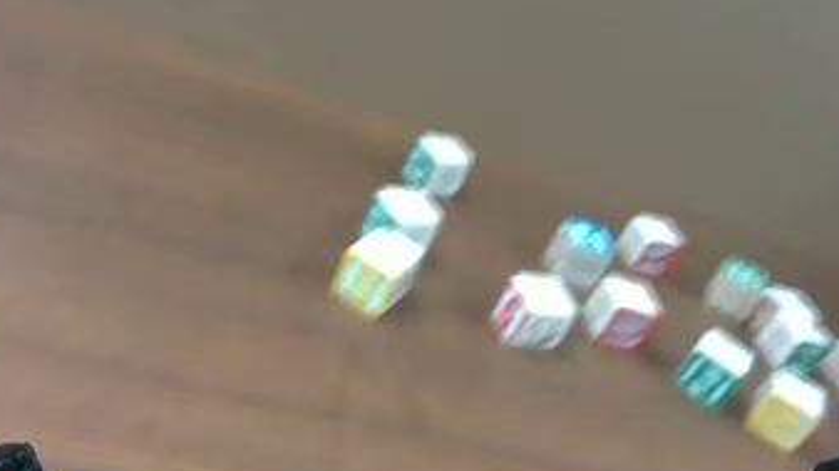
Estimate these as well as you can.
### Does the bee cube seen at (793, 400) appear somewhere other than left of the photo's centre?
A) yes
B) no
A

### If the bee cube seen at (793, 400) slides right in the image, does the sideways gap between it and the pale wooden cube seen at (532, 316) get smaller?
A) yes
B) no
B

